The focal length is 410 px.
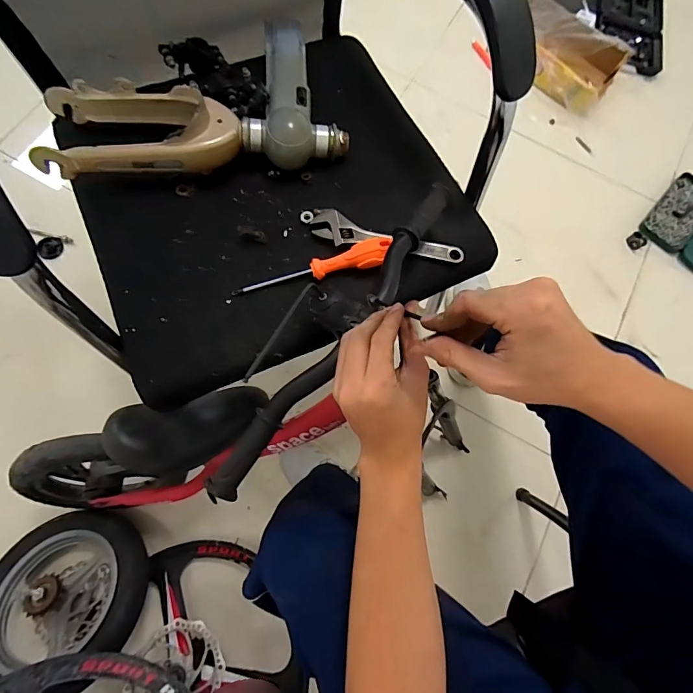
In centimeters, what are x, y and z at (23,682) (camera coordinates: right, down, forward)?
(-45.2, 47.1, 56.9)

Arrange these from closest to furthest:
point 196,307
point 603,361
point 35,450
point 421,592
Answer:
point 603,361 < point 421,592 < point 196,307 < point 35,450

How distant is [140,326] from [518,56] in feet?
1.603

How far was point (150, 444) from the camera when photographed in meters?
0.596

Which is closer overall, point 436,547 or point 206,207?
point 206,207

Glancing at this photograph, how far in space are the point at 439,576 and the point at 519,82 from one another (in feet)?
2.743

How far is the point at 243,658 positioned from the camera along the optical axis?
799 mm

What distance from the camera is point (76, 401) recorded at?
897mm

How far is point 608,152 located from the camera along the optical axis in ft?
3.912

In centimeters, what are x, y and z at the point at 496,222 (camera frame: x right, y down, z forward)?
(40.4, -33.4, 109.8)

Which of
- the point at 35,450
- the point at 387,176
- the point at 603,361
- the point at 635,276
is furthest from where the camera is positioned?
the point at 635,276

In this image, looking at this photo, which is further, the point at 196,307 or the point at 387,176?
the point at 387,176

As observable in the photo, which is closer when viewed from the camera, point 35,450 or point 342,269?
point 342,269

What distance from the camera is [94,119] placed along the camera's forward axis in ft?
1.739

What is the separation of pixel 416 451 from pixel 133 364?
340 millimetres

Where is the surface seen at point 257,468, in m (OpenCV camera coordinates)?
(-0.192, 0.265, 0.880)

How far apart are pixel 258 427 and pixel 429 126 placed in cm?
110.6

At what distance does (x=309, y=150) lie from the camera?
52.0 centimetres

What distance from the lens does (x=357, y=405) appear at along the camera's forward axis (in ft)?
0.989

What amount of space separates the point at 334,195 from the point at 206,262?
0.615 ft

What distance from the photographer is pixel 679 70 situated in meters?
1.237

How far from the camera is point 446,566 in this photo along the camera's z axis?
2.720 ft

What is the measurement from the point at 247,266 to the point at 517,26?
0.369 metres
